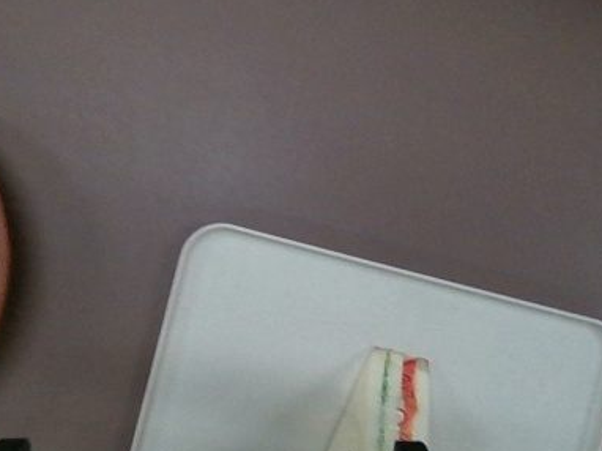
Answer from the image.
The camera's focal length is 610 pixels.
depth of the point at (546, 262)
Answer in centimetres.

52.3 centimeters

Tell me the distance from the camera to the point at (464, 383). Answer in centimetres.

51.2 centimeters

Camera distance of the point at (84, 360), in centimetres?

48.6 centimeters

